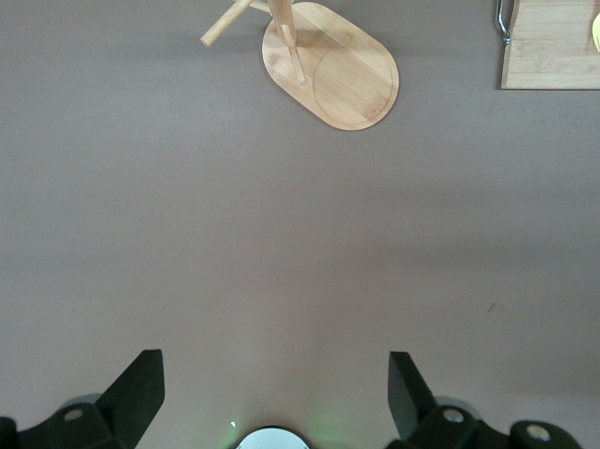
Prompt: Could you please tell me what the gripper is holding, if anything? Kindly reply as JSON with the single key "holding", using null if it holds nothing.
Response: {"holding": null}

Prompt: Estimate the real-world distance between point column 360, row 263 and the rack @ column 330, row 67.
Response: 12.4 inches

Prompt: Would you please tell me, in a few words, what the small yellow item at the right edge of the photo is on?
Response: On the wooden tray or board

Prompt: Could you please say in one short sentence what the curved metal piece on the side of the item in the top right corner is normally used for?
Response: It is a handle, normally used for lifting or carrying the item.

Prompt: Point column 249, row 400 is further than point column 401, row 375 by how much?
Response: 22.7 inches

